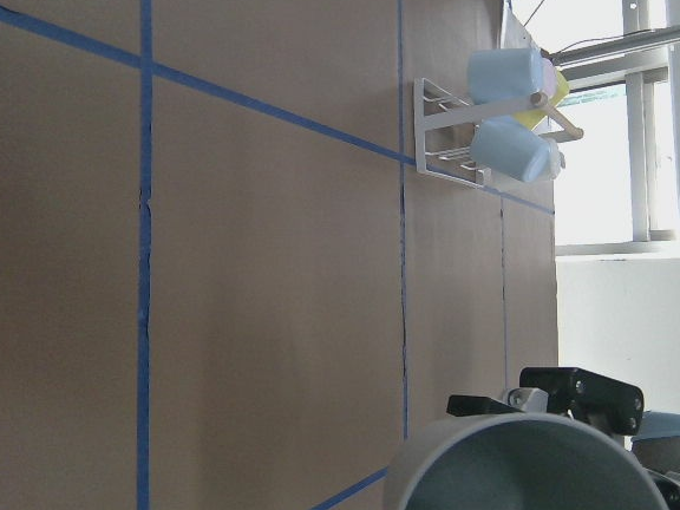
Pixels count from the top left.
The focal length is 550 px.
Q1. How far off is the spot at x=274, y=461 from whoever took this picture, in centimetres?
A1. 51 centimetres.

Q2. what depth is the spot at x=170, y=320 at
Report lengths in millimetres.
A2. 420 millimetres.

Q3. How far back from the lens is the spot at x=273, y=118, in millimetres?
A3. 525 millimetres.

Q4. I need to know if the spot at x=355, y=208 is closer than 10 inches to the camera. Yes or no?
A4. No.

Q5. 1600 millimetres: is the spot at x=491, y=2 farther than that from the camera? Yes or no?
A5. No.

